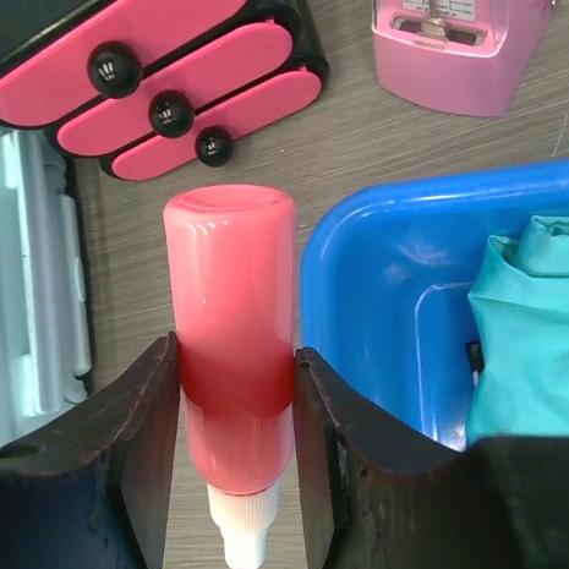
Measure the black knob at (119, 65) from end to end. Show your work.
Physical size ≈ 2.9 cm
Opposite edges: (96, 89), (132, 52)
Size in the image = √((132 − 96)² + (89 − 52)²) = 52 px
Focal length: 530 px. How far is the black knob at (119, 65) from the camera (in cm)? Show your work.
Distance = focal length × physical size ÷ size in the image = 530 × 2.9 ÷ 52 = 29.6 cm
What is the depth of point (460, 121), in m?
0.363
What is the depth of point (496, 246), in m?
0.272
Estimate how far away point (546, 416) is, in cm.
25.6
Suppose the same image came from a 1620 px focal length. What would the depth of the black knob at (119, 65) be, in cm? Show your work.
Distance = focal length × physical size ÷ size in the image = 1620 × 2.9 ÷ 52 = 90.3 cm
